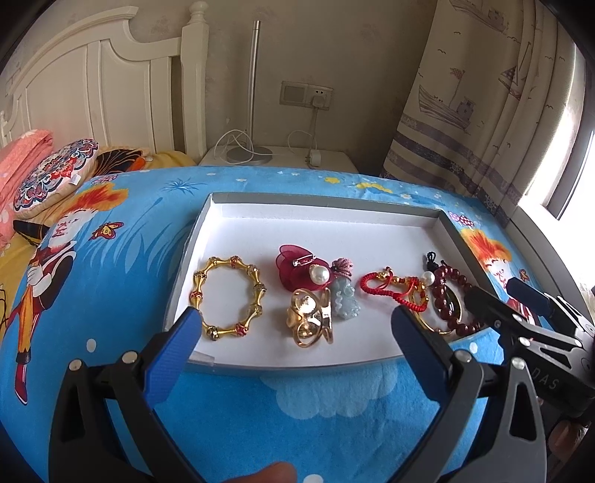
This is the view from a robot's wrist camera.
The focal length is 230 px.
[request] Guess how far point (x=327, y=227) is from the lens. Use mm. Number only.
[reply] 251
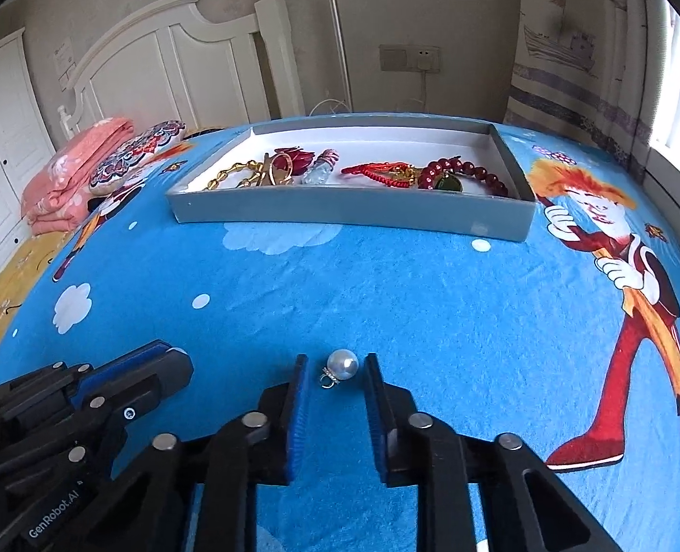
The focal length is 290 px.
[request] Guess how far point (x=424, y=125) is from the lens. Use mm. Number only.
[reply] 289
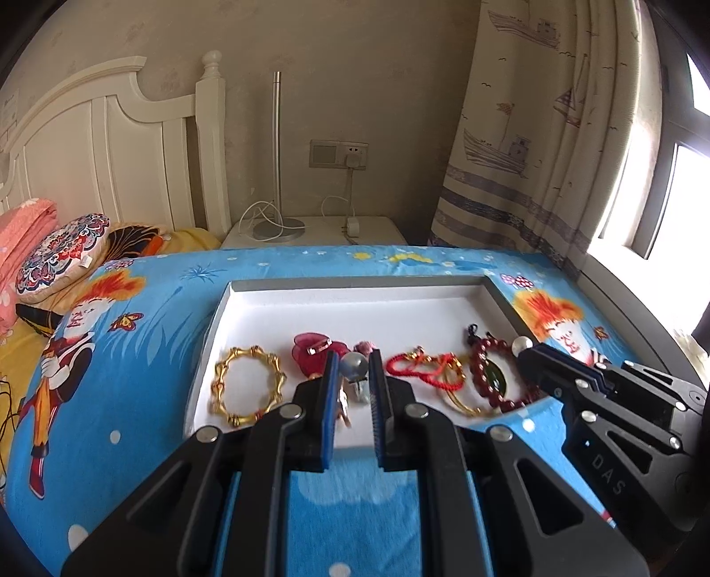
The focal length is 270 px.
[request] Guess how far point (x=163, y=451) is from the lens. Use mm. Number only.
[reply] 140
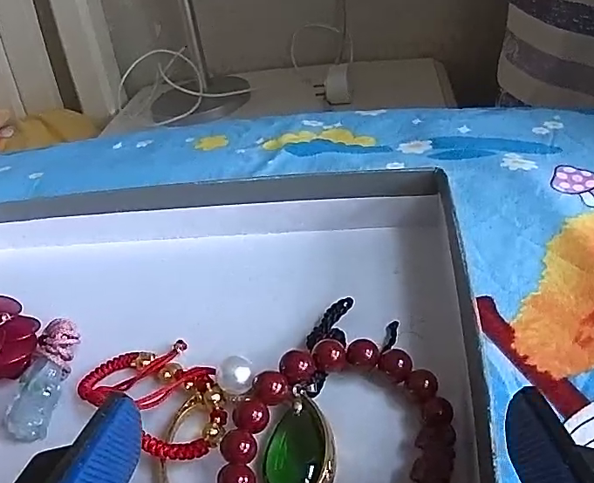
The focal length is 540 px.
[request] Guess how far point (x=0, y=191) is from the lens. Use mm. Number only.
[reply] 345
